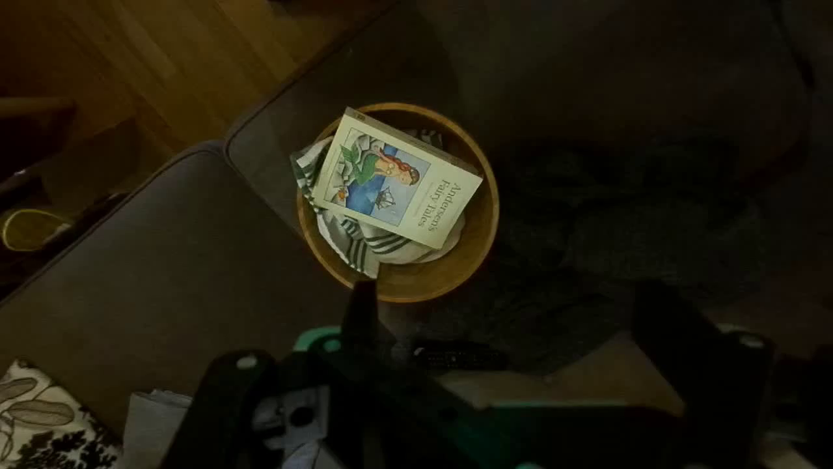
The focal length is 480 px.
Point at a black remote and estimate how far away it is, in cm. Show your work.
Location: (459, 357)
Endpoints: (410, 354), (507, 356)
Size in pixels = √((507 − 410)² + (356 − 354)²) = 97 px
Actual size ≈ 17.5 cm
Distance from the camera = focal length × actual size / size in pixels = 480 × 17.5 / 97 = 86.6 cm
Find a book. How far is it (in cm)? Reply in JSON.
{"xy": [397, 179], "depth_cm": 63.5}
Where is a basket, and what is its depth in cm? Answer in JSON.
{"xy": [492, 208], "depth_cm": 63.2}
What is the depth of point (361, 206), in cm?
64.8
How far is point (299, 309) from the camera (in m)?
0.871
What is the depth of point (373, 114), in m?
0.624
